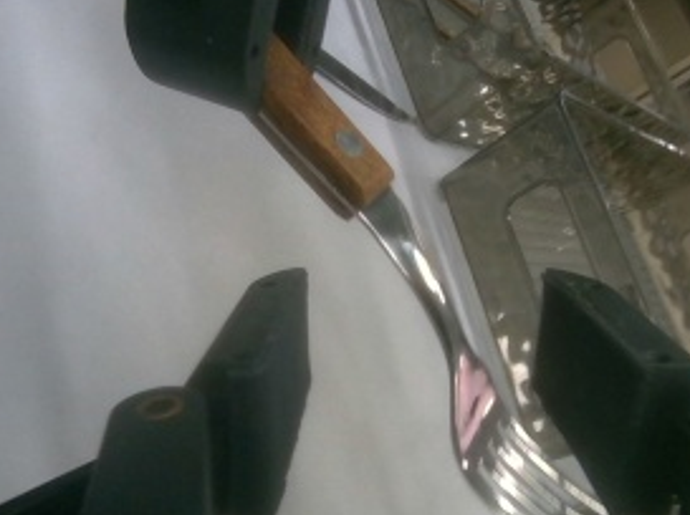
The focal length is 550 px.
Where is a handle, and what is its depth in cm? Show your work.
Location: (312, 124)
Opposite edges: (291, 145), (338, 106)
Apparent span = sqrt((338 - 291)^2 + (145 - 106)^2) = 61 px
Actual span ≈ 1.2 cm
Distance = focal length * actual span / apparent span = 550 * 1.2 / 61 = 10.8 cm
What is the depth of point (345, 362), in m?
0.202
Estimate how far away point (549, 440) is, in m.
0.249
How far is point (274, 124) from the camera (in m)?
0.102
